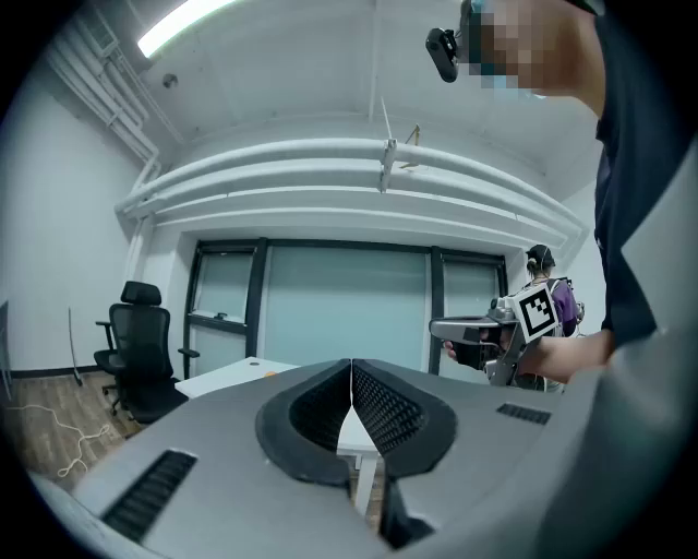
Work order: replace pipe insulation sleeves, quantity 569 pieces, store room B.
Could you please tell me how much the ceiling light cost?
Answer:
I can't tell from the photo.
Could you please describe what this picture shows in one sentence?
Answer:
A fisheye view past closed grey and black gripper jaws shows a white-walled room with pipes, frosted windows, an office chair, a white table, and two people, one of them holding a device with a black-and-white square marker.
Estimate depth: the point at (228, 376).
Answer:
0.68 meters.
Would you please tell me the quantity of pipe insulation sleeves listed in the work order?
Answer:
569 pieces
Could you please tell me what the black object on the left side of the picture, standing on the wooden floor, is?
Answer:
An office chair
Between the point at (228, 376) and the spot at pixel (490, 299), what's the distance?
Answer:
2.32 meters.
